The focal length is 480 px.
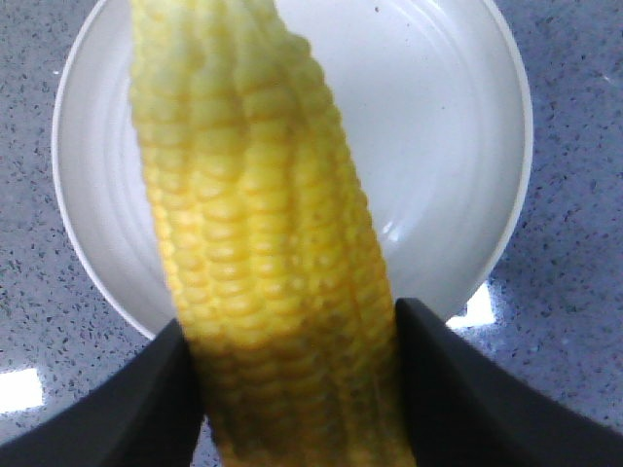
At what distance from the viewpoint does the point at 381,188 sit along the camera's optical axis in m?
0.214

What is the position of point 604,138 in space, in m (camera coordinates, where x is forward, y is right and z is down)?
(0.205, 0.129, -0.032)

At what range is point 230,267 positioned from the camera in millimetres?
86

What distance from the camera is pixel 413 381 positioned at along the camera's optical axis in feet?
0.343

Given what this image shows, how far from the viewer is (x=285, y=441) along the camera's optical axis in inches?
3.75

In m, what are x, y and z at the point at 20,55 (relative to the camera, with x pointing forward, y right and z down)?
(0.249, -0.142, -0.081)

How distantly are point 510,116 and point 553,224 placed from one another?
0.175 ft

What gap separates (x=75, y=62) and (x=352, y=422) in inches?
7.57

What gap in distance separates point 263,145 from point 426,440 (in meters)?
0.067

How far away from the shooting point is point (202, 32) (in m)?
0.079

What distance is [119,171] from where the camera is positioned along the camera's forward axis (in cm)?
22.7

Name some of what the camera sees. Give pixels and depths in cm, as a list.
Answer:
- white plate (438,127): 20.7 cm

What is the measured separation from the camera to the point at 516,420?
69 mm

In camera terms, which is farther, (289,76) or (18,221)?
(18,221)

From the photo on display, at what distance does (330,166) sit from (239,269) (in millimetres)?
25

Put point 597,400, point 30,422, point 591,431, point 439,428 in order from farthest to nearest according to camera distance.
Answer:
point 30,422 > point 597,400 > point 439,428 > point 591,431

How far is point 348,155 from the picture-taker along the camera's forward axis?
93 millimetres

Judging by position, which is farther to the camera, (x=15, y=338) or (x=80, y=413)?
(x=15, y=338)
